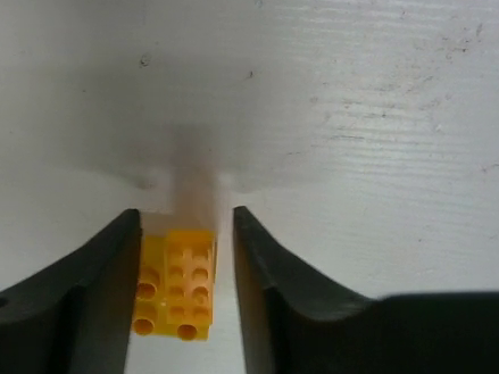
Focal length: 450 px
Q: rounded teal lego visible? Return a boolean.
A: false
